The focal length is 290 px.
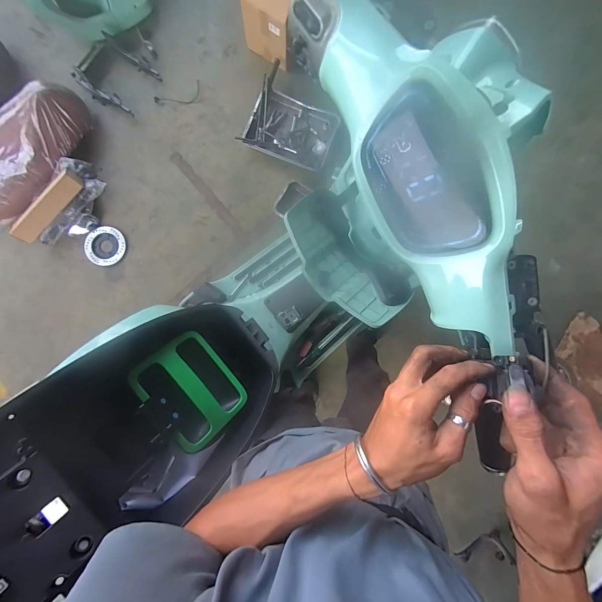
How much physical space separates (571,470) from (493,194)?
0.21 meters

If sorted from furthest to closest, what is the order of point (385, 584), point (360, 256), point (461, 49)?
1. point (360, 256)
2. point (461, 49)
3. point (385, 584)

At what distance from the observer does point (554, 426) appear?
250mm

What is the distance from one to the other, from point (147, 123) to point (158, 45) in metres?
0.37

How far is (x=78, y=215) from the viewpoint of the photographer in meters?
1.25

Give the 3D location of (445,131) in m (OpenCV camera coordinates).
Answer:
(0.117, -0.136, 0.235)

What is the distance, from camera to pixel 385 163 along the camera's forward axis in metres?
0.27

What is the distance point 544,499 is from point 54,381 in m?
0.53

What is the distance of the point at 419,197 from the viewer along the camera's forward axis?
0.875ft

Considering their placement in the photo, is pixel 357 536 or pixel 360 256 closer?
pixel 357 536

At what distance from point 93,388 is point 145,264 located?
1.00 m

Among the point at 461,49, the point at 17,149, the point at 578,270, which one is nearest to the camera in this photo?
the point at 461,49

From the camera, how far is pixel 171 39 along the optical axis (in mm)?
1345

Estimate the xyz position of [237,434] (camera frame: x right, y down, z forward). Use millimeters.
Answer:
(-117, 247, 539)

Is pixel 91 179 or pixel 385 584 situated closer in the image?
pixel 385 584

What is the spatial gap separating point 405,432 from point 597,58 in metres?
2.30

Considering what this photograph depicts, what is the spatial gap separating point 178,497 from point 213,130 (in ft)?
4.57

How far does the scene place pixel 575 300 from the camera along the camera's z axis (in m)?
1.41

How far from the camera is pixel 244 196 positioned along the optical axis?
134.9cm

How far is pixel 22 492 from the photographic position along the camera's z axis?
0.33m

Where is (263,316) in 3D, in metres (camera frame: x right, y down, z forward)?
(-0.113, 0.048, 0.883)

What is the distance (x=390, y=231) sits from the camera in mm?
297

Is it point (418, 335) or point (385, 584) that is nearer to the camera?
point (385, 584)
